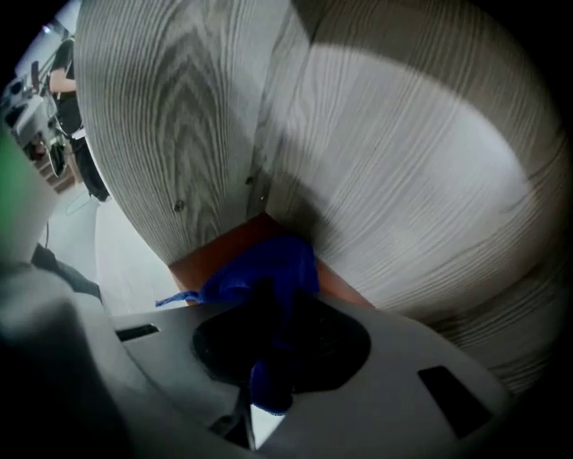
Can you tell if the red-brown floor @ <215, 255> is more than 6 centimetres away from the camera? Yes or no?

Yes.

